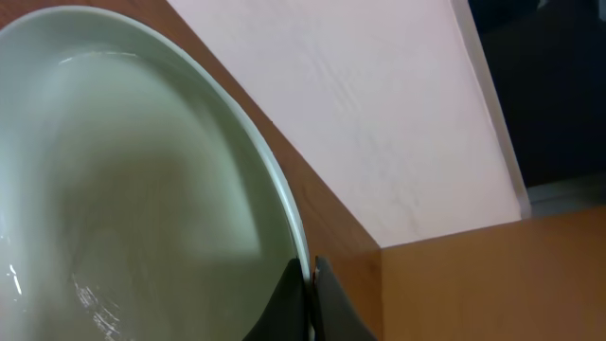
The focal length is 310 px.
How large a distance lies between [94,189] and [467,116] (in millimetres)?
597

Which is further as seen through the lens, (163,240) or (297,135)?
(297,135)

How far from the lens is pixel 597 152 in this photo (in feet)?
2.583

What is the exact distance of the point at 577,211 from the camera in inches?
25.99

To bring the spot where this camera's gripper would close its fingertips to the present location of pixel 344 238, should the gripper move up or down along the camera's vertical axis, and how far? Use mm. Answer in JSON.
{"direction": "down", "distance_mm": 126}

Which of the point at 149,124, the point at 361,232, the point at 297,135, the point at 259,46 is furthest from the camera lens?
the point at 361,232

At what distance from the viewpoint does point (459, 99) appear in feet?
1.781

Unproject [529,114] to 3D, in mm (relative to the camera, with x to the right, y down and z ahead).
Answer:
(598, -144, 792)

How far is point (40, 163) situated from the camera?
5.62 inches

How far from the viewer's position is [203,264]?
0.409 ft

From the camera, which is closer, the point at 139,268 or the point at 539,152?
the point at 139,268

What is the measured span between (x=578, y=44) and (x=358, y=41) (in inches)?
23.33

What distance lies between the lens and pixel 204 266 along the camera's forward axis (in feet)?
0.408

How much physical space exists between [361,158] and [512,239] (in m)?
0.394

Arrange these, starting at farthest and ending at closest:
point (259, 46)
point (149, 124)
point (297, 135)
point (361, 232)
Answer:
point (361, 232) > point (297, 135) > point (259, 46) > point (149, 124)

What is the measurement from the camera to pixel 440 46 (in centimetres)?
48.2

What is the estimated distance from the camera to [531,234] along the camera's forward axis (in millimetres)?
676

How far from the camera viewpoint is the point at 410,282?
2.449 feet

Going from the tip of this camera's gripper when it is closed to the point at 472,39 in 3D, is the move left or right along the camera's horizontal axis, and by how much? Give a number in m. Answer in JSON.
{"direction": "right", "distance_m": 0.266}

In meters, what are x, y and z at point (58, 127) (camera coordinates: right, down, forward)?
(-0.107, -0.019, 0.135)

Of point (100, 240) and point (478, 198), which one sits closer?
point (100, 240)

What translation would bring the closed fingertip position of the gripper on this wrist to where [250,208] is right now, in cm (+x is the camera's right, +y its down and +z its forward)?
(-1.8, -2.0, 1.8)

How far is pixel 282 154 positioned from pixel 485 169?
42.5 centimetres

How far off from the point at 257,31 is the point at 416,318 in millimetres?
677

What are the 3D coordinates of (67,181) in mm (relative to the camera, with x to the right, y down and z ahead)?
(-107, 6, 140)

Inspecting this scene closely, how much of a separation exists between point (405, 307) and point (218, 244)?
0.718 metres

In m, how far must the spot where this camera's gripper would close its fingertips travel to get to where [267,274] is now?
0.021
